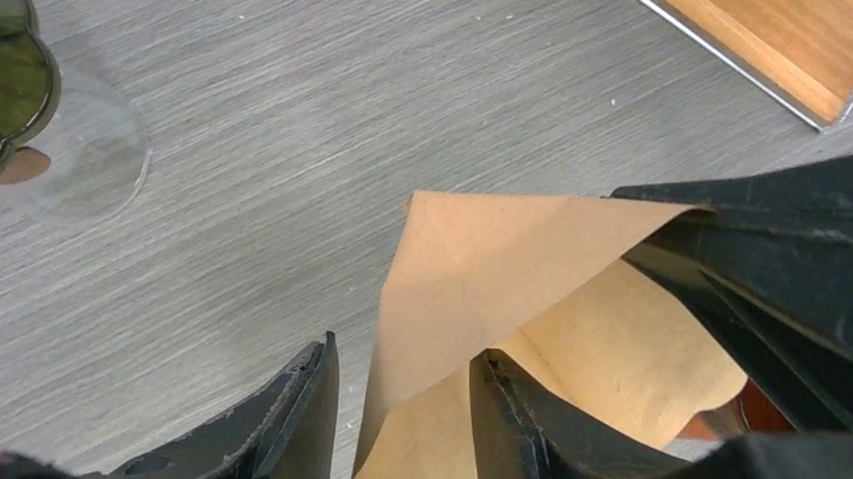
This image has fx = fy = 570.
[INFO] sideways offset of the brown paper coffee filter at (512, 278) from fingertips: right 2.5 cm
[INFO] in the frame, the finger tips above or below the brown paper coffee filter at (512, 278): below
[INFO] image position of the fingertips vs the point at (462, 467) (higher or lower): higher
